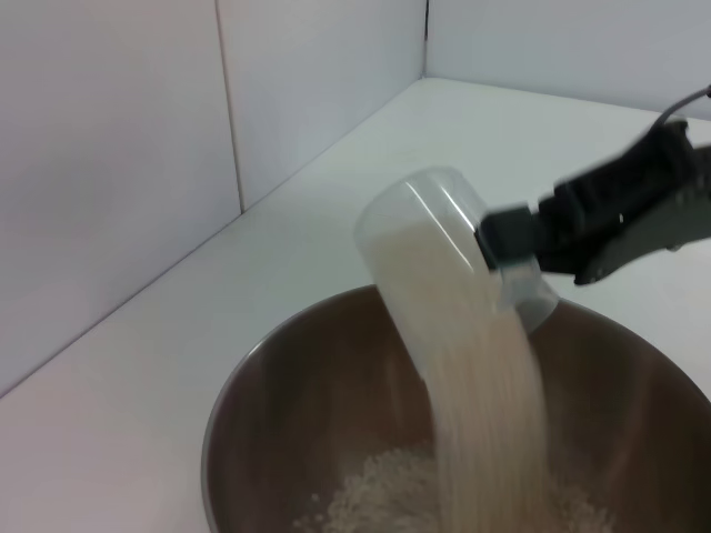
Query: I need to know which is nearer the camera, pixel x=232, y=202 or the bowl seen at x=279, y=389. Reply in plain English. Not visible? Then just say 'n/a'.
Result: Weighing pixel x=232, y=202 against the bowl seen at x=279, y=389 for camera distance, the nearer is the bowl seen at x=279, y=389.
Query: What's the depth of pixel x=571, y=392 in this frame? Reply in plain English.
Result: Looking through the camera, pixel x=571, y=392 is about 14.3 inches away.
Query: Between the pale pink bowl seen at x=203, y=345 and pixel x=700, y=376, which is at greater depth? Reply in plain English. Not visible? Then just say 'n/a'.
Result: n/a
